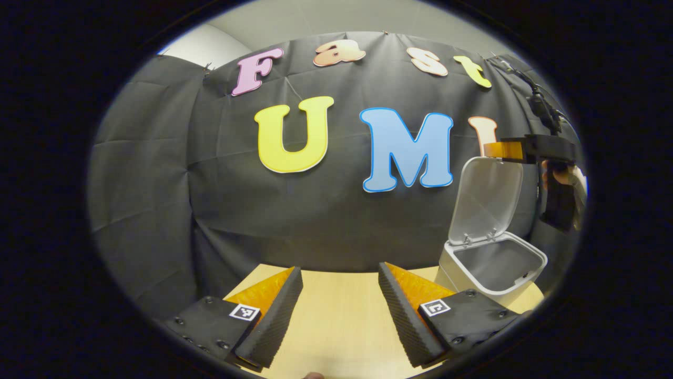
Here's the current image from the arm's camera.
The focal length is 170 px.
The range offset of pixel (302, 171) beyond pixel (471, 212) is 13 inches.
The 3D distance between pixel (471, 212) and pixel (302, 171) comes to 22 inches.
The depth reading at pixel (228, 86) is 24 inches.
